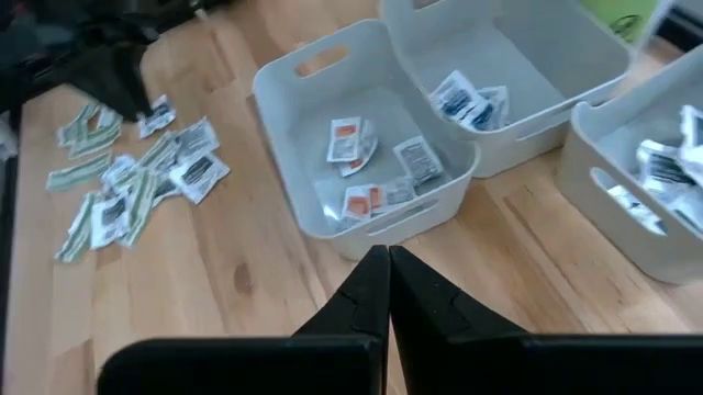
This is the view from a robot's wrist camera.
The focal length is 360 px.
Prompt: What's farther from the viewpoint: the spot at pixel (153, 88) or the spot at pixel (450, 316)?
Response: the spot at pixel (153, 88)

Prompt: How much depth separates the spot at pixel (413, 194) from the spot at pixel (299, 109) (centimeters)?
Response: 6.5 cm

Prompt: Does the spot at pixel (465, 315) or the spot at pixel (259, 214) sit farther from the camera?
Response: the spot at pixel (259, 214)

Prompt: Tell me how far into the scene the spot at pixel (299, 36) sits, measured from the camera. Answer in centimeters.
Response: 47.2 cm

